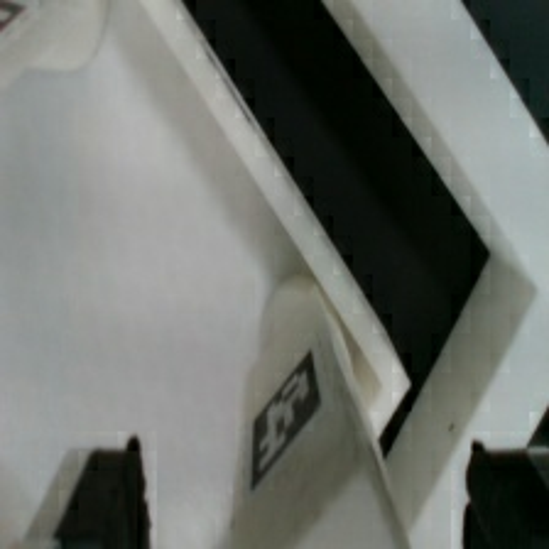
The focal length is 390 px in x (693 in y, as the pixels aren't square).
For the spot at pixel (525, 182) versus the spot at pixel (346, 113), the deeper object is the spot at pixel (346, 113).
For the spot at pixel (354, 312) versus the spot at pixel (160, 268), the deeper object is the spot at pixel (160, 268).
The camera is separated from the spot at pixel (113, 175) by six inches.
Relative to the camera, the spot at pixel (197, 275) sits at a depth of six inches.
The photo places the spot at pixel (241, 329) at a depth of six inches.
